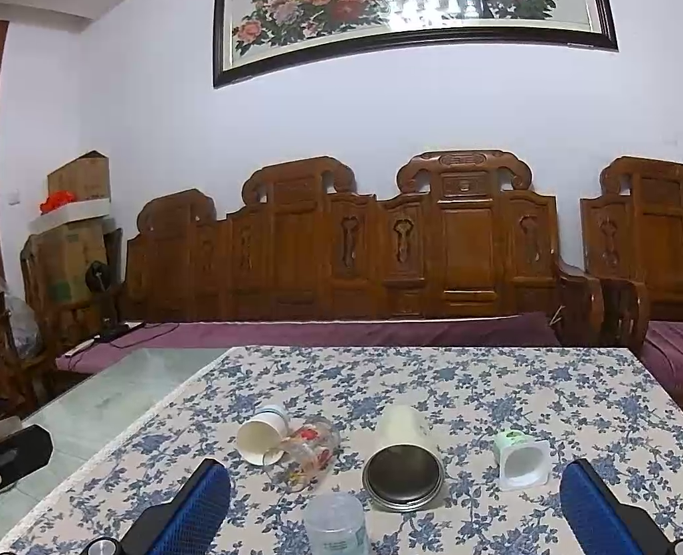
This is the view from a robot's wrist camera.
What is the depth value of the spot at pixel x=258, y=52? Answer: 172.8cm
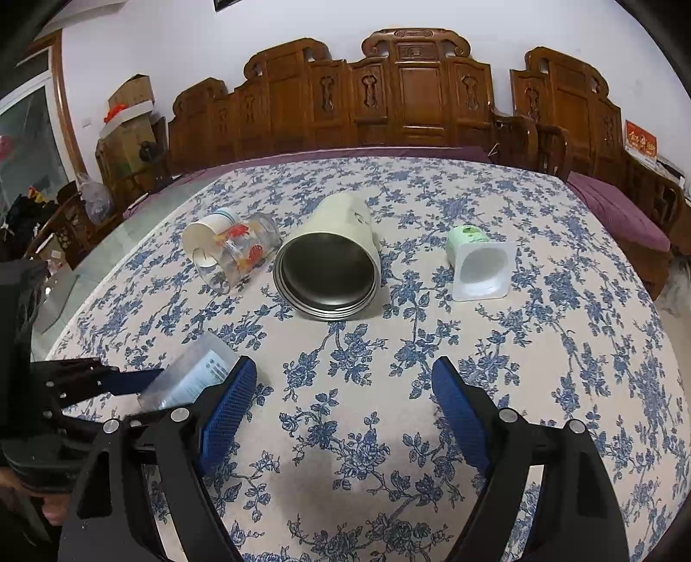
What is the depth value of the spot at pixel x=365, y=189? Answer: 46.6cm
